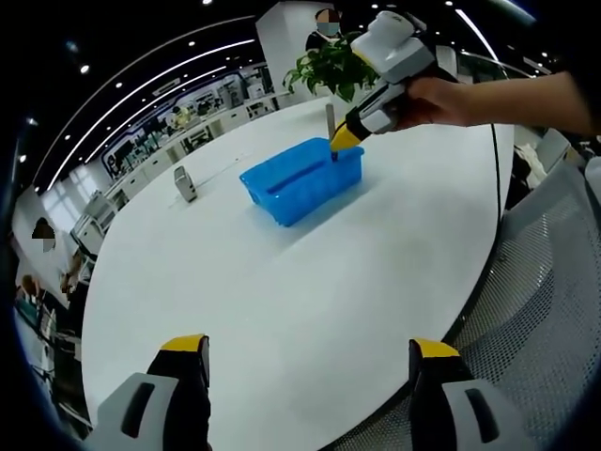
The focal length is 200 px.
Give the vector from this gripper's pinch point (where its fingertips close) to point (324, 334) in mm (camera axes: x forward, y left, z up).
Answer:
(50, -8, -24)

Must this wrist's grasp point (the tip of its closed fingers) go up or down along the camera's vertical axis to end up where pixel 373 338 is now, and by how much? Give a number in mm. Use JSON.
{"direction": "down", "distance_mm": 25}

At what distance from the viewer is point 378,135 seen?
1.411 feet

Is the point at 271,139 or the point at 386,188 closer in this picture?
the point at 386,188

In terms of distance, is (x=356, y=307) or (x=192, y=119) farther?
(x=192, y=119)

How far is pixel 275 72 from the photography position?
2.17 metres

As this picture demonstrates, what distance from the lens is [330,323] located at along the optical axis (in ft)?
0.56

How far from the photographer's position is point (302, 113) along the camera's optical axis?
2.463 ft

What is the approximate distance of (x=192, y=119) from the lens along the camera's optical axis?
8.912 ft

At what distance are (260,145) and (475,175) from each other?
56.9cm

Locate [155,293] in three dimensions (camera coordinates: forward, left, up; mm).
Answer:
(238, 250, -82)

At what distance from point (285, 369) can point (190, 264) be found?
213mm

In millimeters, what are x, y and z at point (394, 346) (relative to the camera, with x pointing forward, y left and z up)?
(143, -71, -89)

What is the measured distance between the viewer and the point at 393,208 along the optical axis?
25.1 cm

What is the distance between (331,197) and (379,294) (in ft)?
0.53

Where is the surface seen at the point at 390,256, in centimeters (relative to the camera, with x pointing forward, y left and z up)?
(20.3, -8.5, -1.6)

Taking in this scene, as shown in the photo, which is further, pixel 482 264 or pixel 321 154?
pixel 321 154

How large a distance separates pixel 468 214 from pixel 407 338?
19.7 centimetres

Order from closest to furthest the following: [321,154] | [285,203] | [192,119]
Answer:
[285,203], [321,154], [192,119]

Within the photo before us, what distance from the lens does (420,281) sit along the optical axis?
0.18 metres

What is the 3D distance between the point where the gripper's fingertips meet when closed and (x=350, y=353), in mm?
58

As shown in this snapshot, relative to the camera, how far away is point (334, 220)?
0.26 meters

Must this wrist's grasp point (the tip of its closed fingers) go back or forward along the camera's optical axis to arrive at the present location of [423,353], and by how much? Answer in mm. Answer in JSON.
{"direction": "back", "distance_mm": 38}

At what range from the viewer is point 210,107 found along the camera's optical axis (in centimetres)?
377.2

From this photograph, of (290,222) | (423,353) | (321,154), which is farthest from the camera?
(321,154)

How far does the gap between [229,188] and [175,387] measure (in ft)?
1.32

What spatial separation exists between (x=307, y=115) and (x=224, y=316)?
0.80 meters
